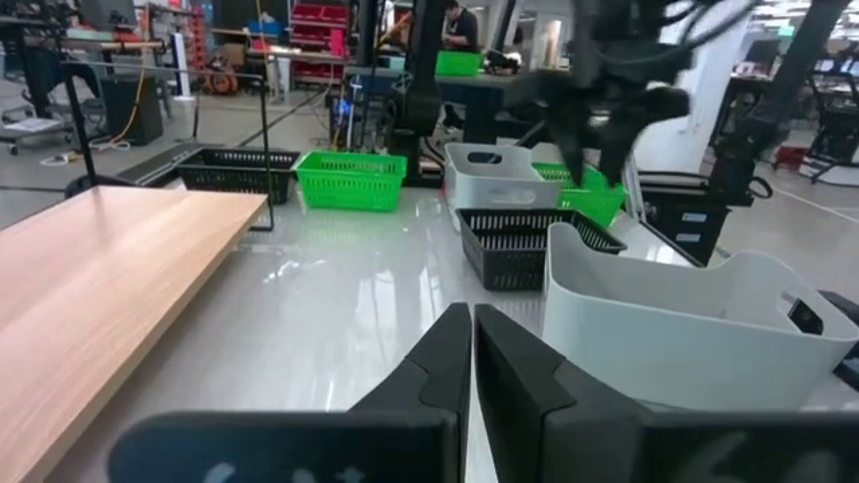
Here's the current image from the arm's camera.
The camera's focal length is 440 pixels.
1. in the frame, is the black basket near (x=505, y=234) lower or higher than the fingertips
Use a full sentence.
The black basket near (x=505, y=234) is higher in the frame.
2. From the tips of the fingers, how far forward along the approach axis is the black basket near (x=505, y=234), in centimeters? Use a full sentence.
The remaining forward travel before the fingers are even with the black basket near (x=505, y=234) is 40.1 centimeters.
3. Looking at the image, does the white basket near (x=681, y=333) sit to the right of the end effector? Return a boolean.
true
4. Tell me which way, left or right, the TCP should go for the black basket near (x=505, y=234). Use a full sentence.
Measured against the claw, the black basket near (x=505, y=234) lies right.
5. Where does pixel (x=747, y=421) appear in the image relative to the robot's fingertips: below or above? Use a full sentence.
Pixel (x=747, y=421) appears below the robot's fingertips in the image.
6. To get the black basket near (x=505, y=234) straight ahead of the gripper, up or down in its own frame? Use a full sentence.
To aim directly at the black basket near (x=505, y=234), the end effector must shift, in its own frame, down.
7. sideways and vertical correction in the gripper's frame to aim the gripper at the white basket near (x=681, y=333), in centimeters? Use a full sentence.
The in-plane displacement from the gripper axis to the white basket near (x=681, y=333) amounts to 15.3 centimeters right and 9.6 centimeters down.
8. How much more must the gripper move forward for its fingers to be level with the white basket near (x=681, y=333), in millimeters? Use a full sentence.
Projected onto the approach axis, the distance from the fingertips to the white basket near (x=681, y=333) comes to 151 millimeters.
